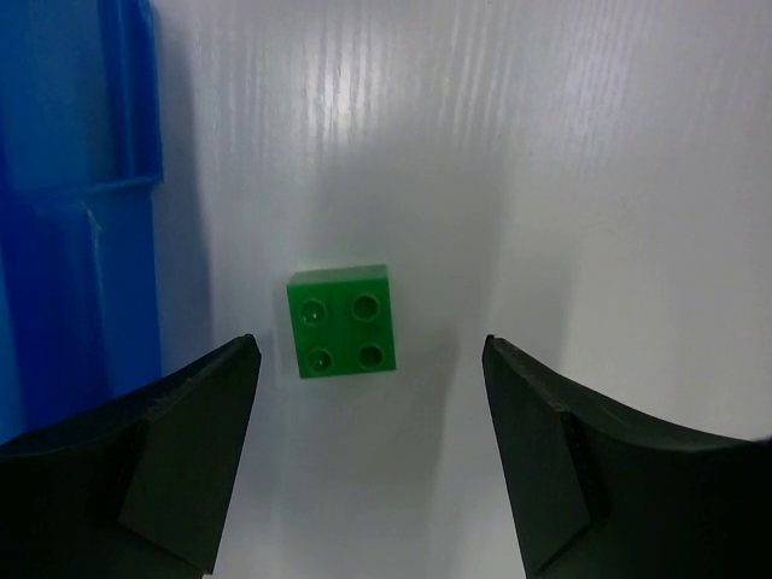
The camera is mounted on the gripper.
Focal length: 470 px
[INFO] the green brick depth along approach from the gripper tips (cm): 0.8
[INFO] side shift to align with the green brick (cm): 0.9 to the left
